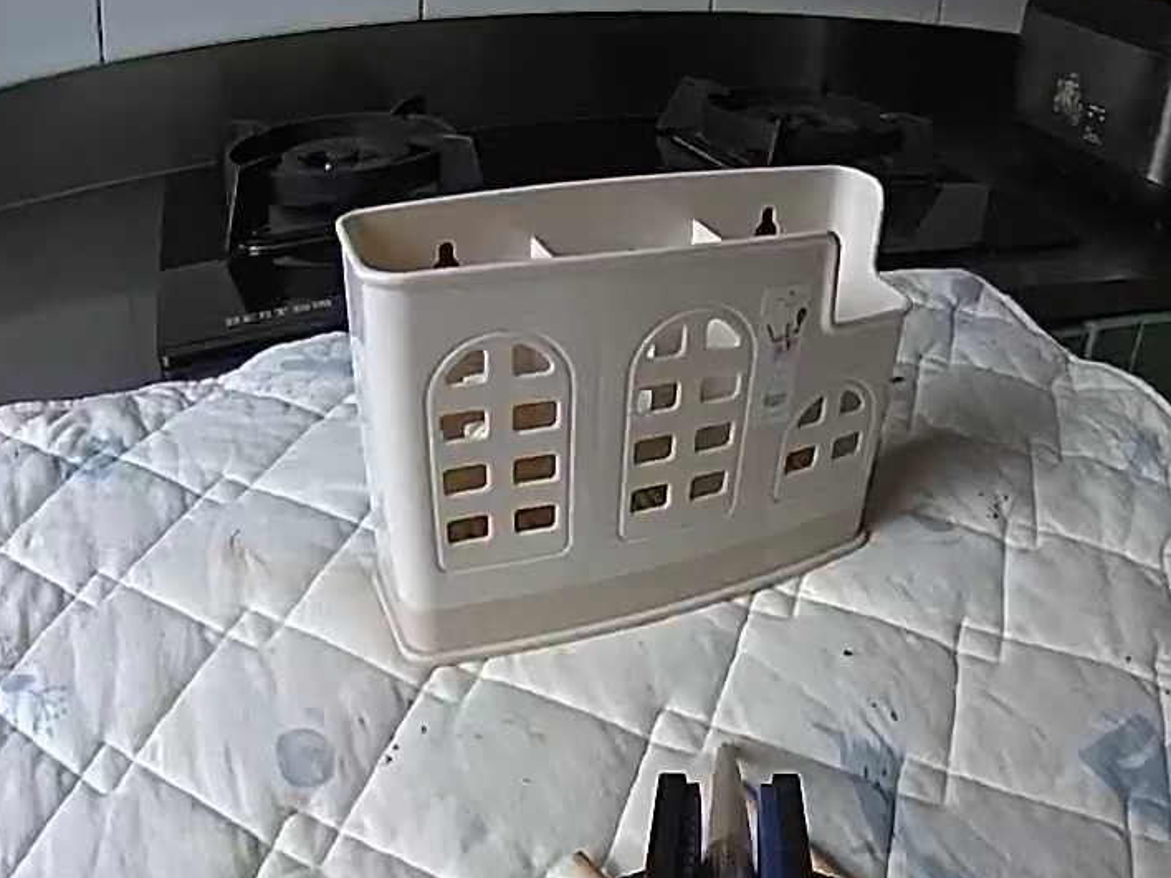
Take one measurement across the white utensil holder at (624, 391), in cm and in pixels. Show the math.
Physical span ≈ 15.7 cm
Edges: (610, 181), (660, 615)
Span in pixels = √((660 - 610)² + (615 - 181)²) = 437 px
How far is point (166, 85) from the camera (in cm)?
79.7
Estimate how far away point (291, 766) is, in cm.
29.7
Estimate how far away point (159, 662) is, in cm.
32.4
